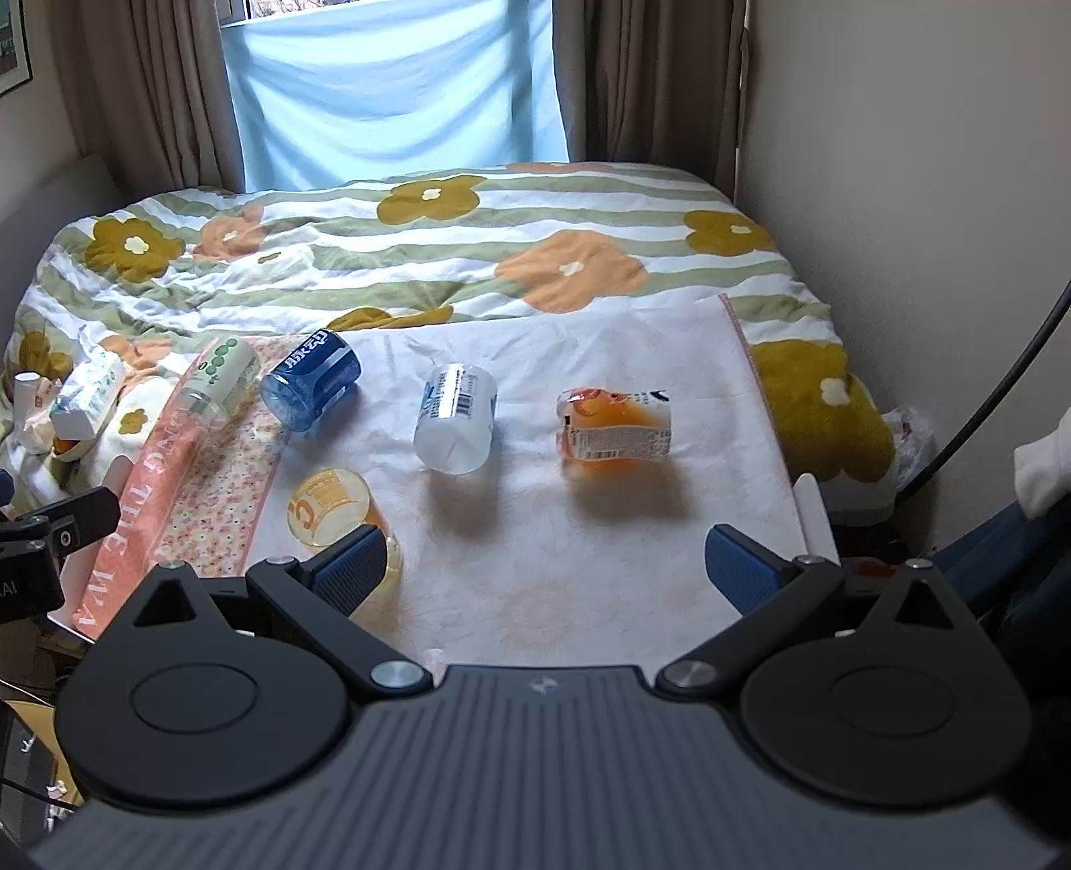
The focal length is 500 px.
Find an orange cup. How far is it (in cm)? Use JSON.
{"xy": [614, 425], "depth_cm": 36.9}
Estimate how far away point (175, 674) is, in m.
0.046
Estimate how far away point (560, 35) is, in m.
1.131
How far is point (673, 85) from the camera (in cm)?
122.2
